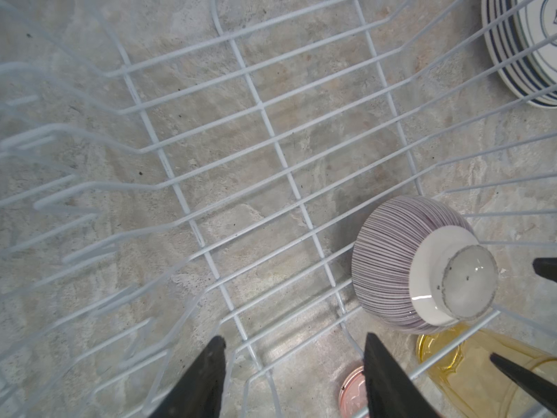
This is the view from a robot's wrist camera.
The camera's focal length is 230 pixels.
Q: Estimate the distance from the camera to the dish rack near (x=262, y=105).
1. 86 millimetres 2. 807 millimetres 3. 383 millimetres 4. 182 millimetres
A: 4. 182 millimetres
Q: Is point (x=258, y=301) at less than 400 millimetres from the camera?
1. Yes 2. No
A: 1. Yes
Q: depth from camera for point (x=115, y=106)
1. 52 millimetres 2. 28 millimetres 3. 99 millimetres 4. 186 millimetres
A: 4. 186 millimetres
